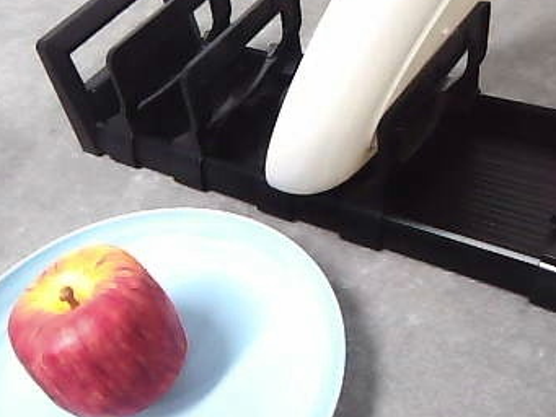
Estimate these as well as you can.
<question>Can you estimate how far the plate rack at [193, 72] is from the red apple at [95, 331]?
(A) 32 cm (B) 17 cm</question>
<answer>(B) 17 cm</answer>
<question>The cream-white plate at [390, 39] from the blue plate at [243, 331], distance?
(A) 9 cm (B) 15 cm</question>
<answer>(B) 15 cm</answer>
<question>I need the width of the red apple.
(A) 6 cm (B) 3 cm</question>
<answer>(A) 6 cm</answer>
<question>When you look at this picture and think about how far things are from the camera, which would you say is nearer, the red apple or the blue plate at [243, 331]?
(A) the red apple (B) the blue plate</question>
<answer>(A) the red apple</answer>
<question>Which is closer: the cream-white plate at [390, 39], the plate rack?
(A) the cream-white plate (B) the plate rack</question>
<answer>(A) the cream-white plate</answer>
